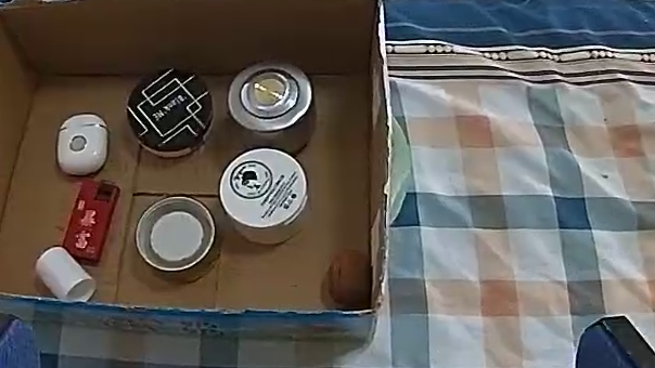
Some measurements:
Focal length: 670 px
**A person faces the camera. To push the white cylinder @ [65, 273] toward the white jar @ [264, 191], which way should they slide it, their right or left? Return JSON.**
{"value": "left"}

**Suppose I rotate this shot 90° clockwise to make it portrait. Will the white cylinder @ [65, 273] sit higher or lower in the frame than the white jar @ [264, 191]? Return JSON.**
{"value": "higher"}

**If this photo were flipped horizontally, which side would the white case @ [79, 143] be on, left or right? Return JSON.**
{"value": "right"}

